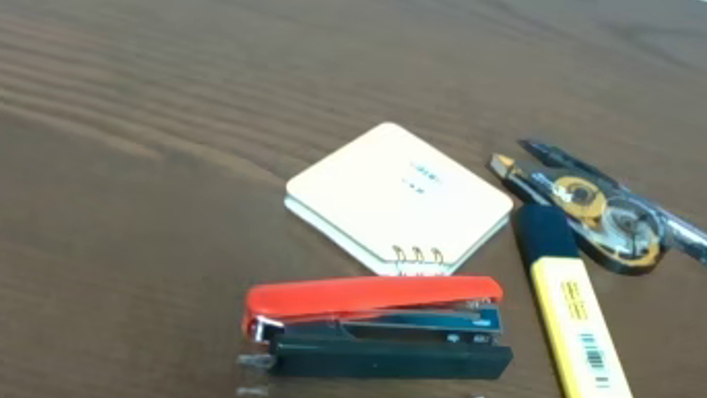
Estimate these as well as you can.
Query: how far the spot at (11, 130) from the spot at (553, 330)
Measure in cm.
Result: 25.3 centimeters
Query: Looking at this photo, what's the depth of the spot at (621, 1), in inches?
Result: 21.2 inches
